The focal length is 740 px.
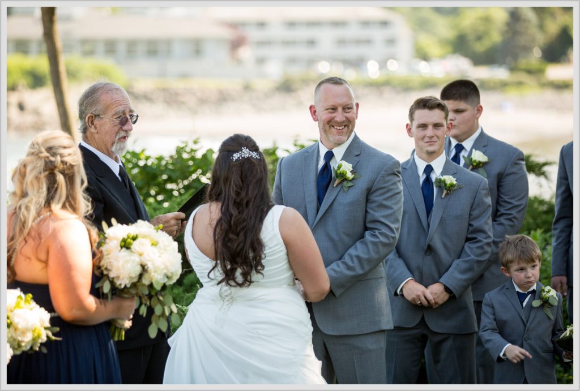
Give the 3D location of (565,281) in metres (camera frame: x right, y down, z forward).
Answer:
(2.06, 0.64, 5.51)

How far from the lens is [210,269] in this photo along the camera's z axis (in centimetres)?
392

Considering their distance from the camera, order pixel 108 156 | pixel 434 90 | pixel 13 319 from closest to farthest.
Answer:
1. pixel 13 319
2. pixel 108 156
3. pixel 434 90

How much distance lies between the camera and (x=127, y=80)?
240ft

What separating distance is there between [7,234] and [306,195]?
199cm

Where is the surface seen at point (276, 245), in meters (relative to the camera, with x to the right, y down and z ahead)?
(-0.07, 0.26, 3.87)

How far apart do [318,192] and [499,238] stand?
1.82 metres

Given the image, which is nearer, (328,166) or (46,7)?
(328,166)

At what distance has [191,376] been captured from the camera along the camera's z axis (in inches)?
158

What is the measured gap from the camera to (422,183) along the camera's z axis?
18.5 ft

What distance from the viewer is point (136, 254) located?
360 cm

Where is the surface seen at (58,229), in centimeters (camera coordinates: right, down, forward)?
(-109, 16, 348)

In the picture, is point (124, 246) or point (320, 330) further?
point (320, 330)

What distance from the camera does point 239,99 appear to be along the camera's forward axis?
65.8 meters

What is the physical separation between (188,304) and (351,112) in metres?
2.34

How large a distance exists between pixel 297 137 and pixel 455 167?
2.36 meters

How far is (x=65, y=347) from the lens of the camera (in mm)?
3736

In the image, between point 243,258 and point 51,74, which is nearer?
point 243,258

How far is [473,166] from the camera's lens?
605cm

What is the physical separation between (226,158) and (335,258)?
1181 millimetres

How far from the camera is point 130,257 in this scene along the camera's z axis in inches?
141

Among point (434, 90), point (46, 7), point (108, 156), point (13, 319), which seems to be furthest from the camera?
point (434, 90)

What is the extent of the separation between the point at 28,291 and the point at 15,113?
5184cm
